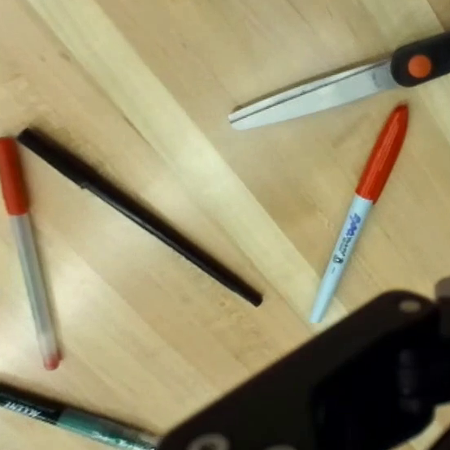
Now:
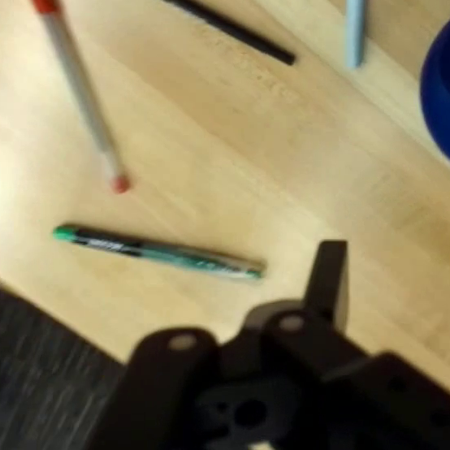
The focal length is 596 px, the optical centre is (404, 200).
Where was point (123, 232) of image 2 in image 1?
[44, 396]
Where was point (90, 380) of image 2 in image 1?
out of view
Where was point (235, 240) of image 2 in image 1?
[156, 420]
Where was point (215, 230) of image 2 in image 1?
[140, 410]
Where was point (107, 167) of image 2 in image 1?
[45, 345]
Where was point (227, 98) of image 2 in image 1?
[185, 313]
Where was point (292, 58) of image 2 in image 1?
[258, 297]
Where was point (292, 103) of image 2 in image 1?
[248, 330]
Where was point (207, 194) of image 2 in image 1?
[141, 381]
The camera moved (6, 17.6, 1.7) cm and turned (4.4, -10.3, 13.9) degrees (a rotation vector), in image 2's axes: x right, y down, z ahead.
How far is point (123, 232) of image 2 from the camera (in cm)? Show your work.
In image 1: (44, 396)
Lens distortion: small
Without the rotation = (44, 396) rotated by (-4.4, 10.3, -13.9) degrees = (226, 495)
Disparity in y = 495 - 232 = 263 px
Pixels from centre = 495 - 200 = 295 px
Depth = (focal length · move down - pixels from centre · move ahead) / disparity = (596 · 17.6 - 295 · 1.7) / 263 = (10489.6 - 501.5) / 263 = 9988.1 / 263 = 38.0 cm
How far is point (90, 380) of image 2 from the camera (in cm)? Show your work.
In image 1: out of view, so can't triangulate
Depth by eye ≈ 155.7 cm
